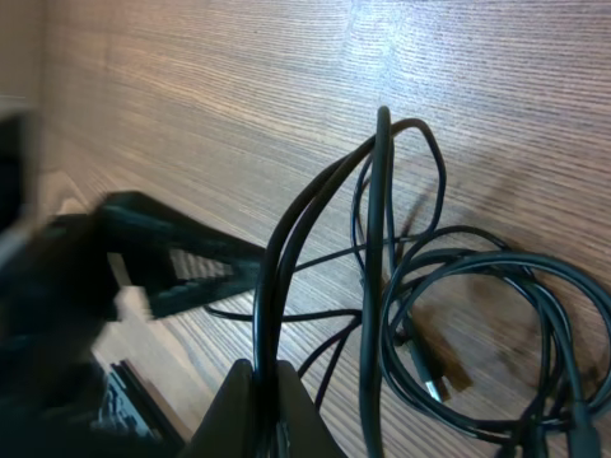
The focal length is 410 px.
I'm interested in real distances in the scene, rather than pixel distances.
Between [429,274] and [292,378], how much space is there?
0.167 m

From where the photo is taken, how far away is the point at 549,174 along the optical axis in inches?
8.17

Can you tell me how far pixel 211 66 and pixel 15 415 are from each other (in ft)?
1.087

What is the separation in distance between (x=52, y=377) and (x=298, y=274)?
0.192 metres

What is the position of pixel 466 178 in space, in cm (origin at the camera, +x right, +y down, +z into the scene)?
(8.6, -2.7, 23.2)

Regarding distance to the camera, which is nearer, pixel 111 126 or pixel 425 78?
pixel 425 78

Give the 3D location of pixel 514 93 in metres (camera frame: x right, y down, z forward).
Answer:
(0.103, -0.067, 0.214)

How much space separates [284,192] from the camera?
1.048ft

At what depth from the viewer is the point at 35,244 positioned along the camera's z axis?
0.156 m

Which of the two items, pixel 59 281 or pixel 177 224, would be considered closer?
pixel 59 281

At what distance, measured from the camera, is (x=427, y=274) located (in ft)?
0.799

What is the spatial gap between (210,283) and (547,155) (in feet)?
0.563

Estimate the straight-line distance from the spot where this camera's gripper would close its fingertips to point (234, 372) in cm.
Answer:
1.3

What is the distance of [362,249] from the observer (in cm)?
27.9

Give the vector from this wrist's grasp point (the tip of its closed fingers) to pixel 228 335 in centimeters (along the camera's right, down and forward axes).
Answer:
(-6.3, 6.5, 28.6)

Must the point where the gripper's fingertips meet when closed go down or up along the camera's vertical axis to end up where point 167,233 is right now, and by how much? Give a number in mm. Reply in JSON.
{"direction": "up", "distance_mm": 33}

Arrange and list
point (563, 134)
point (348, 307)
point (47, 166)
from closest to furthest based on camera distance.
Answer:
point (563, 134)
point (348, 307)
point (47, 166)

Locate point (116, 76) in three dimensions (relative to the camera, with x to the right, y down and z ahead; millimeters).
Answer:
(-232, -187, 485)

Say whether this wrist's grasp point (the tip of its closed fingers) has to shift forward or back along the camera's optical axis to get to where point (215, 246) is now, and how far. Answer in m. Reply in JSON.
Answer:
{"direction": "forward", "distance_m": 0.084}

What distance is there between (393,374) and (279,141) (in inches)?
7.20

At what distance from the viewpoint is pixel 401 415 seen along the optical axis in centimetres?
26.9

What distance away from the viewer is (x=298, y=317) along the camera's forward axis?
0.318 meters

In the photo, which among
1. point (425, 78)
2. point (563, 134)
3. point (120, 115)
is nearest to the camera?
point (563, 134)

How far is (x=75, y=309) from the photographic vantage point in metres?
0.163

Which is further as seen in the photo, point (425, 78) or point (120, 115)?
point (120, 115)

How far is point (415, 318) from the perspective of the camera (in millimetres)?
258

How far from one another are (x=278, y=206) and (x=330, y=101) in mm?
89
